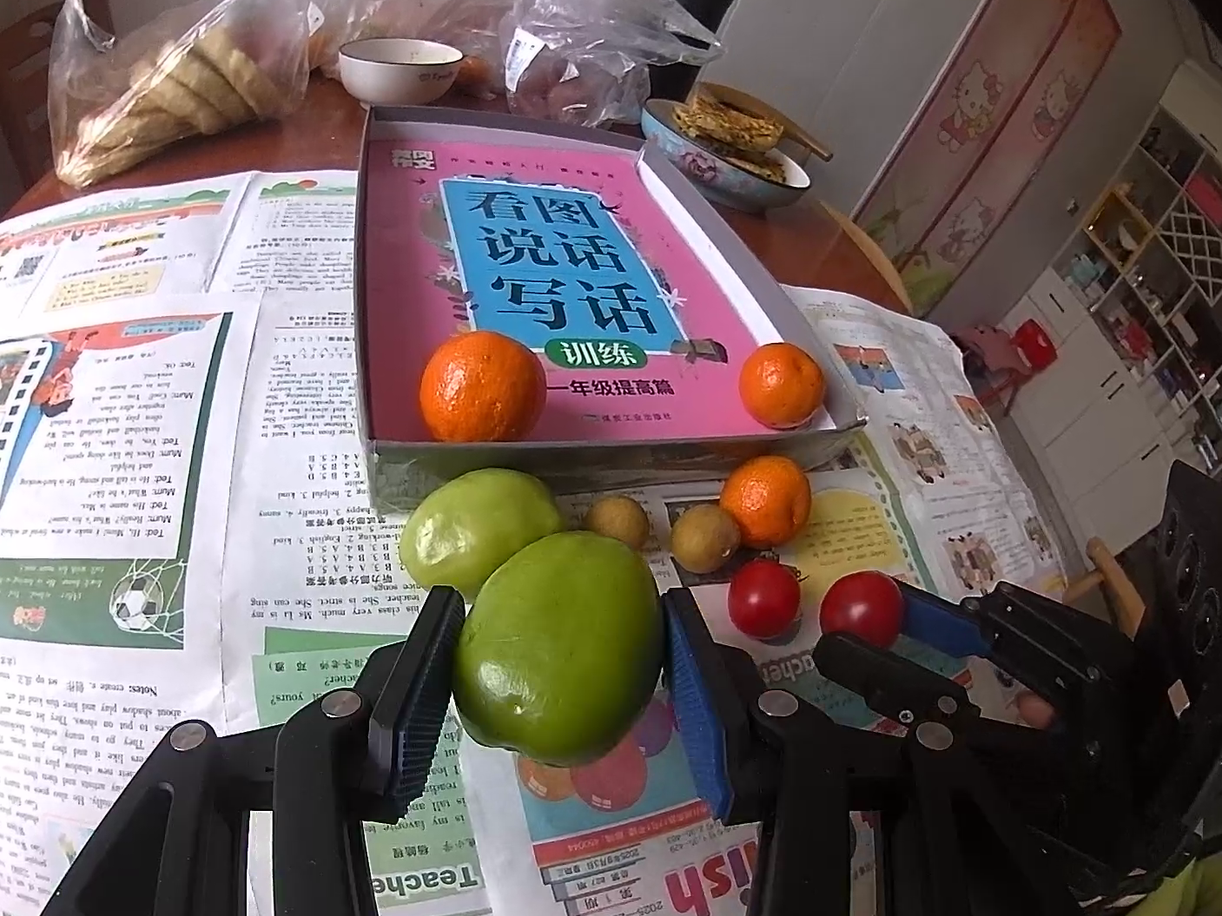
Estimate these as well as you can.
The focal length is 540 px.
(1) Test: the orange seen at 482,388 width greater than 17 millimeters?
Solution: yep
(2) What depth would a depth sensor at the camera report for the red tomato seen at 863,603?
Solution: around 151 millimeters
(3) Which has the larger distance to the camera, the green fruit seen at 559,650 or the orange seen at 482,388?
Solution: the orange
